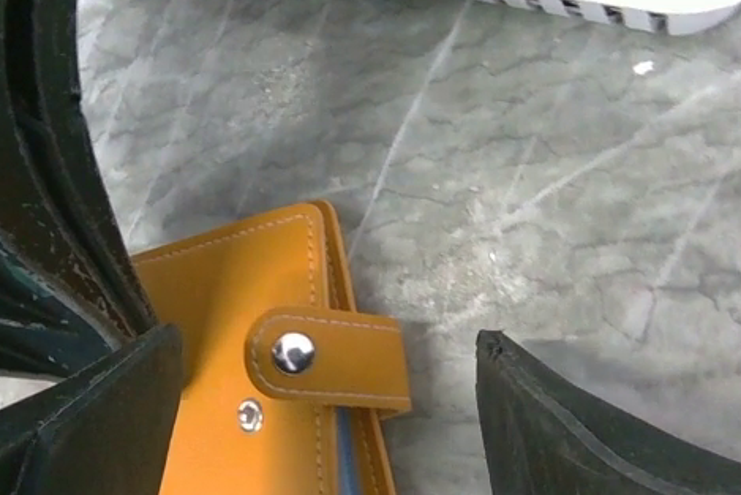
Question: If the arm reached for the image centre instead of the white slotted basket located at column 665, row 0, which way would it be off from the white slotted basket located at column 665, row 0, left or right?
(A) left (B) right
Answer: A

Question: Which vertical edge of the frame is not the closest one to the white slotted basket located at column 665, row 0, right or left?
(A) right (B) left
Answer: B

